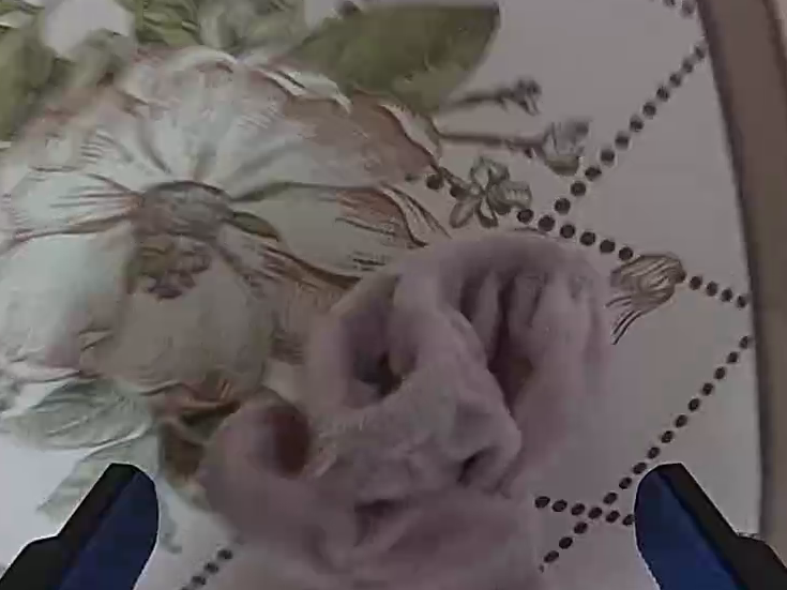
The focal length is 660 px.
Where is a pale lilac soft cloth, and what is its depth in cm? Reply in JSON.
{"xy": [455, 366], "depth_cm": 9.4}
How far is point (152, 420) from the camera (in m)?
0.109
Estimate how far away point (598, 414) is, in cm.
11.9
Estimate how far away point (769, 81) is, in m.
0.113
